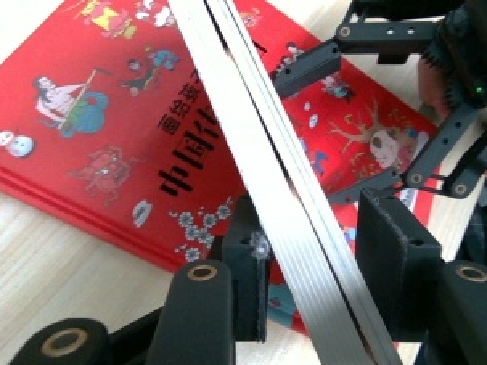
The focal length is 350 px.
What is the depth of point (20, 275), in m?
0.15
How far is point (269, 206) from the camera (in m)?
0.08
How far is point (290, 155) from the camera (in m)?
0.08
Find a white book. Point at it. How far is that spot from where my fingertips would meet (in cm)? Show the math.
Where the fingertips would meet: at (316, 213), depth ≈ 11.2 cm
White book: at (333, 299), depth ≈ 7.3 cm
Forward = object depth - fingertip depth = 7.3 - 11.2 = -3.9 cm
Right of the fingertips ≈ 0.0 cm
Down from the fingertips ≈ 1.6 cm
Total distance = √(forward² + right² + down²) = √((-3.9)² + 0.0² + 1.6²) = 4.2 cm
